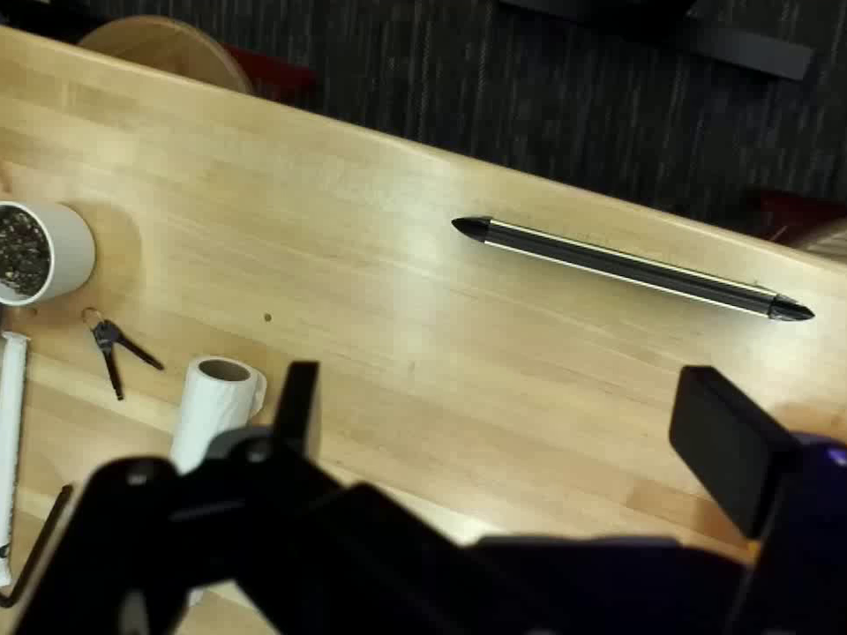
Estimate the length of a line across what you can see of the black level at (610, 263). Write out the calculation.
Actual size ≈ 23.4 cm
Edges: (452, 222), (814, 316)
Apparent size = √((814 − 452)² + (316 − 222)²) = 374 px
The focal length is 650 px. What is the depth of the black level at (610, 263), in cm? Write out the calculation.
Distance = focal length × actual size / apparent size = 650 × 23.4 / 374 = 40.7 cm
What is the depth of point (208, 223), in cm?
52.6
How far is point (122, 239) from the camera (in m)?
0.548
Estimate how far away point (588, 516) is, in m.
0.491
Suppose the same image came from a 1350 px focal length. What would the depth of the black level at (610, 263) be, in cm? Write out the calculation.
Distance = focal length × actual size / apparent size = 1350 × 23.4 / 374 = 84.5 cm
